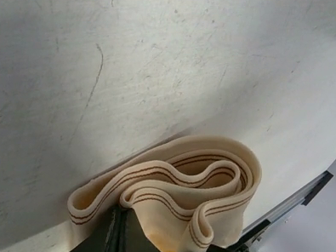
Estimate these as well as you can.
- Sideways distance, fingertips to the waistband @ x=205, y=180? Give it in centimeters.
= 3.6 to the right
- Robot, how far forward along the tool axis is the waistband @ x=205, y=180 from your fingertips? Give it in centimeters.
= 1.2
